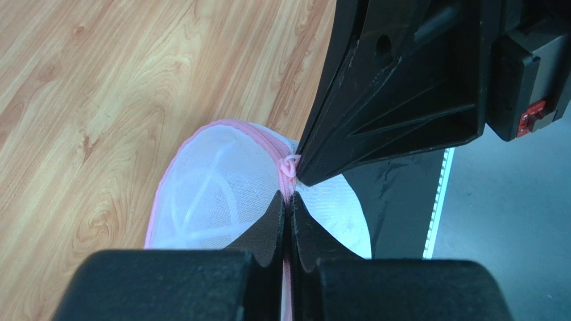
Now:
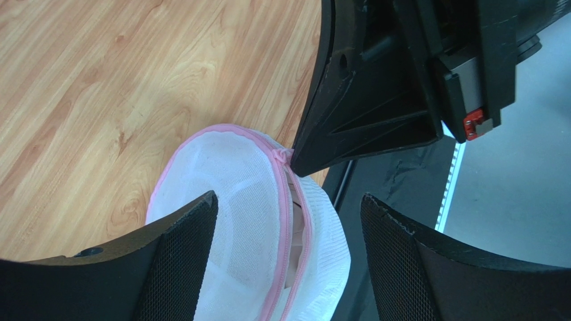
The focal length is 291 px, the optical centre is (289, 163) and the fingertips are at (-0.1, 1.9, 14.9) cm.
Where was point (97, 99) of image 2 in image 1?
[56, 99]
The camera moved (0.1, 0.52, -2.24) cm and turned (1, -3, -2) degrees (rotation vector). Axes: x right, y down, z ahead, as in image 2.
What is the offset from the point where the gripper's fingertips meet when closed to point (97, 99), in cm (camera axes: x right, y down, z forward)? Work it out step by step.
Match in image 1: (56, 99)
Lens distortion: small, but there's too little parallax to triangulate reliably
Depth ≈ 28.4 cm
Right of the camera ≈ -19.0 cm
Down from the camera ≈ -6.3 cm
Offset = (right, down, depth) - fingertips = (-19.0, -6.3, 28.4) - (-0.1, 1.9, 14.9) = (-18.9, -8.2, 13.5) cm
Between the fingers? no
